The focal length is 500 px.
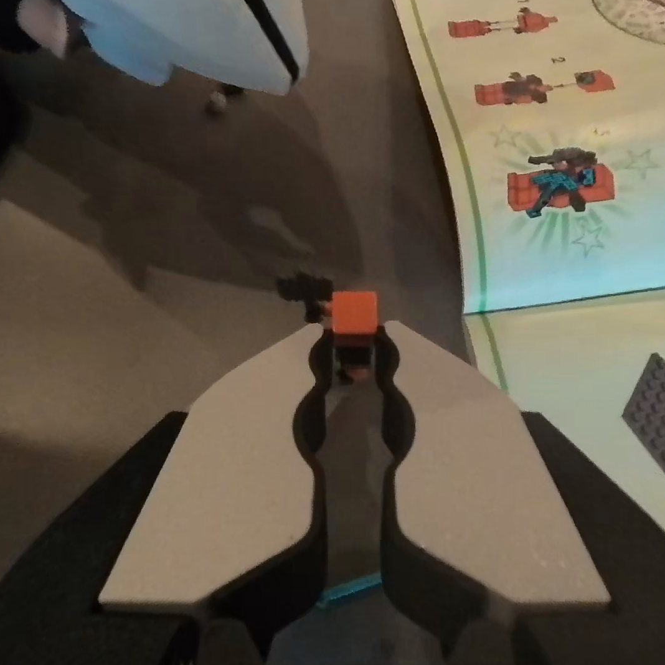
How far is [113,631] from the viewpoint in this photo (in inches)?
2.35

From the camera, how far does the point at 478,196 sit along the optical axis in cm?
17.7

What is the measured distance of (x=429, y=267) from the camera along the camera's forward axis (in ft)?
0.634

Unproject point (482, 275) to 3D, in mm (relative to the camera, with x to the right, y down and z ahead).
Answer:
(54, -19, 175)

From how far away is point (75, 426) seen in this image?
0.174 meters

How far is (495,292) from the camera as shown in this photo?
6.96 inches

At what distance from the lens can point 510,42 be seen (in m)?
0.220

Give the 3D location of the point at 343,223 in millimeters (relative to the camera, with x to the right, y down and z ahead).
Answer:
(5, -42, 202)

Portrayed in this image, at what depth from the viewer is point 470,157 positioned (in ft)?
0.600

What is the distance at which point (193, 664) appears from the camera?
0.061 metres

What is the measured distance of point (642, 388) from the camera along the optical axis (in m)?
0.167
